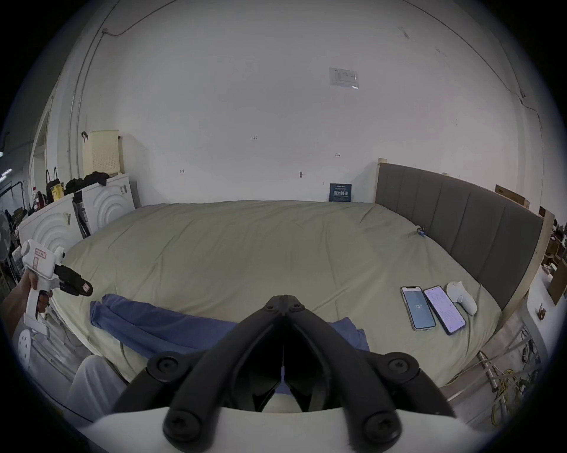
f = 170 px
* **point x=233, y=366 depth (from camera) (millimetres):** 45
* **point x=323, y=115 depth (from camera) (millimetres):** 1022
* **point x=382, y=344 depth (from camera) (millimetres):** 248
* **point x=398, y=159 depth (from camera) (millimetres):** 1098
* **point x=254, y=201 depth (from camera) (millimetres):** 1152
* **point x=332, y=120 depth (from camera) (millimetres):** 1032
